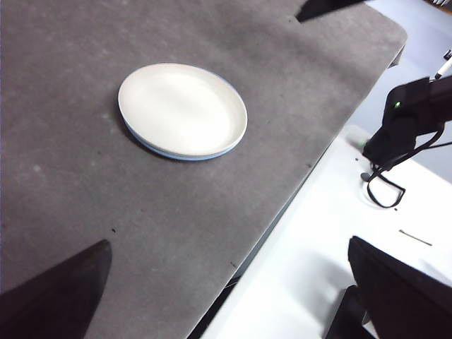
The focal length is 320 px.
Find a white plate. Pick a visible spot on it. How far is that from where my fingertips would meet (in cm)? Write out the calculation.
Where the fingertips would meet: pixel (233, 246), depth ≈ 12.3 cm
White plate: pixel (179, 109), depth ≈ 53.1 cm
Forward = object depth - fingertip depth = 53.1 - 12.3 = 40.8 cm
Right of the fingertips ≈ -8.6 cm
Down from the fingertips ≈ -13.0 cm
Distance = sqrt(forward^2 + right^2 + down^2) = sqrt(40.8^2 + (-8.6)^2 + (-13.0)^2) = 43.7 cm
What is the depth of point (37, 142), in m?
0.45
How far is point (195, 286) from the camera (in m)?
0.40
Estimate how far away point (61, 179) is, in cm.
42.7
